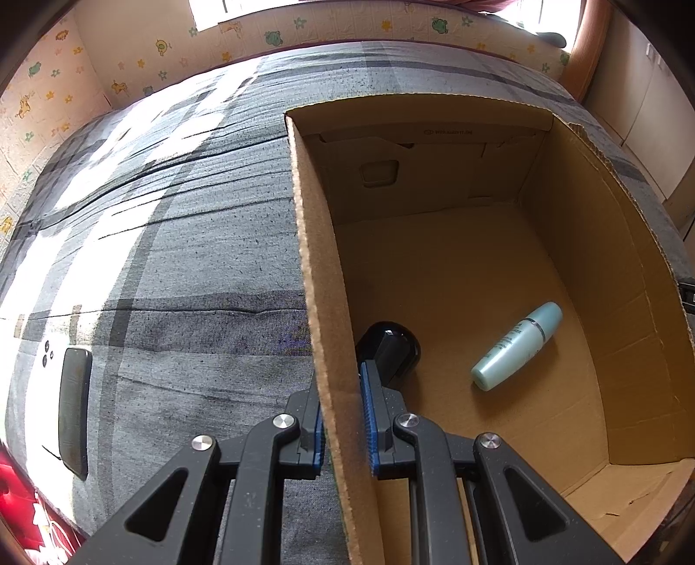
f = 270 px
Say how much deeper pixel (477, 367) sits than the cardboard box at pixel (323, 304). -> Just about 63 mm.
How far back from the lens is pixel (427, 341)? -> 180 mm from the camera.
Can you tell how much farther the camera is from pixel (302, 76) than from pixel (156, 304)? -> It's 204 mm deeper.
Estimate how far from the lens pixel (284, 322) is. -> Depth: 197 mm.
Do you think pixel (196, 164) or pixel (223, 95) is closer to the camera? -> That's pixel (196, 164).
